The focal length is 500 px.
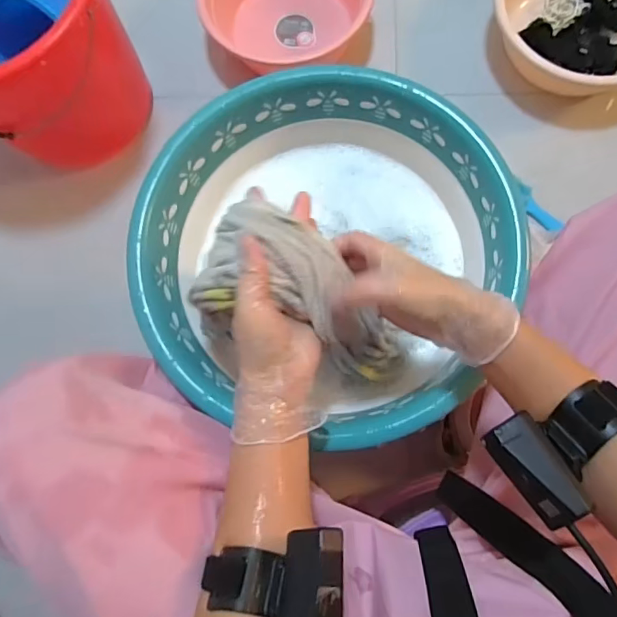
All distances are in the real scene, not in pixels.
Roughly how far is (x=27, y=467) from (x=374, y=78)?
438 mm

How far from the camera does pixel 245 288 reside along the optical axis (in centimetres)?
35.9

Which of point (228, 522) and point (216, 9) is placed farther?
point (216, 9)

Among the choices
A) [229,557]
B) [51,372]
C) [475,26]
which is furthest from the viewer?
[475,26]

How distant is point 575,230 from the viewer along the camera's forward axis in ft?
1.560

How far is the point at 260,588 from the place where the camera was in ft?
1.045

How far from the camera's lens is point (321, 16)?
94.6 cm

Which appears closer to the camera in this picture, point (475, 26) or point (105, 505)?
point (105, 505)

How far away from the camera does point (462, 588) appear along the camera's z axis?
0.362m

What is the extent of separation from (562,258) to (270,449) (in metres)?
0.336

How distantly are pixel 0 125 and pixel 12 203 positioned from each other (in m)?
0.131

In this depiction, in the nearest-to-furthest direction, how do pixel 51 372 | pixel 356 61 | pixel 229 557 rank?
1. pixel 229 557
2. pixel 51 372
3. pixel 356 61

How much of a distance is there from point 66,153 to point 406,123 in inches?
24.73

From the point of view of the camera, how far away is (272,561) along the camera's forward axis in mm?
329

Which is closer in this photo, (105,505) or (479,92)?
(105,505)

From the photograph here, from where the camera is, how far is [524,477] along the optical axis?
304 millimetres

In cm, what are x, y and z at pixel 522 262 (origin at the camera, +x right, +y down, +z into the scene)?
(20.1, -4.3, 45.0)

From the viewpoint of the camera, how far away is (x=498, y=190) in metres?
0.466

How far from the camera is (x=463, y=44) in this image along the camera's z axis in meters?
0.886

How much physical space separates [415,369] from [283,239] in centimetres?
22.5

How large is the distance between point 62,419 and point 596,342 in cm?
43.9

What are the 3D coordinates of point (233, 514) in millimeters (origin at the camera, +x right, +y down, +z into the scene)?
(-50, 141, 356)

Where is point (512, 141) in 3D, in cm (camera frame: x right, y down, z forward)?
(38.1, -31.2, 88.9)
